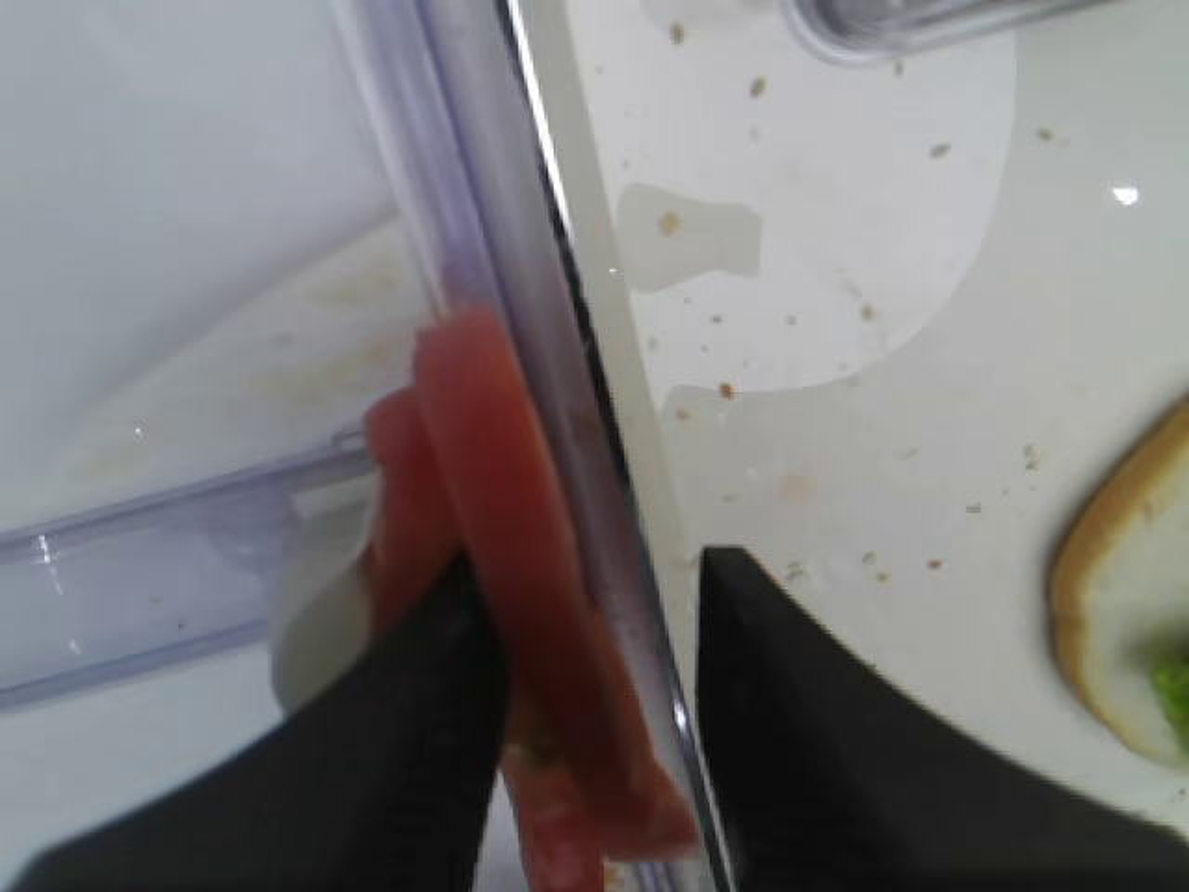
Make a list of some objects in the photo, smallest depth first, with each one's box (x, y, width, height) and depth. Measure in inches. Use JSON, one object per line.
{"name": "red crab stick", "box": [414, 307, 283, 552], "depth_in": 3.9}
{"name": "clear plastic container", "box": [0, 0, 726, 890], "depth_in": 5.7}
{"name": "bread slice", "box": [1050, 403, 139, 363], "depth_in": 7.0}

